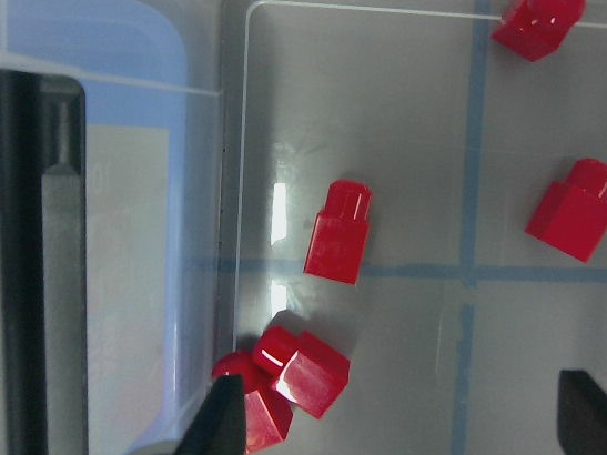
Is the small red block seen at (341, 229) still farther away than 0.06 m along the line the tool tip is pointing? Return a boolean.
true

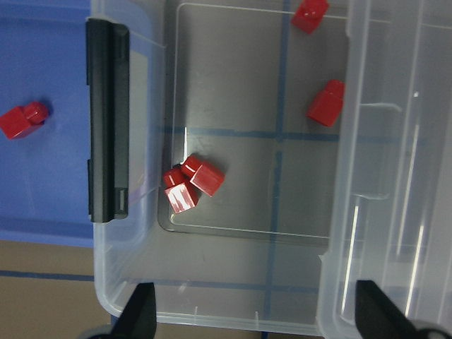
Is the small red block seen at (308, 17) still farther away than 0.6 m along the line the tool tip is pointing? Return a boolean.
false

